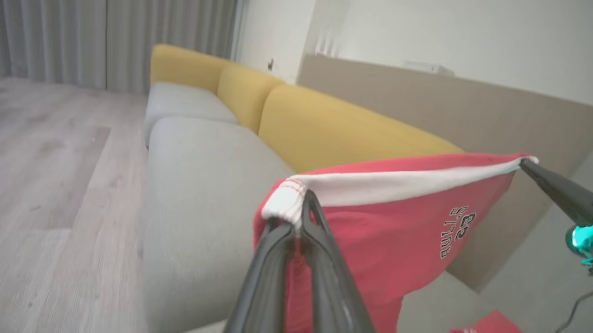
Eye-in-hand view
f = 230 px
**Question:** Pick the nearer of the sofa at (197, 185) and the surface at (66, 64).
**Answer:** the sofa at (197, 185)

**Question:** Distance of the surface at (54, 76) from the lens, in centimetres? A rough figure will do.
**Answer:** around 245 centimetres

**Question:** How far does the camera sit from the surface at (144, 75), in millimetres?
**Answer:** around 2899 millimetres

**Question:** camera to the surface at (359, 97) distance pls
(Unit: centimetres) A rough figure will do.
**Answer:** around 124 centimetres

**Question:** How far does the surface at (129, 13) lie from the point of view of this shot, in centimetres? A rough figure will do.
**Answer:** around 257 centimetres

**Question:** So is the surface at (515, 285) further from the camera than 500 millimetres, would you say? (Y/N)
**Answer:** Y

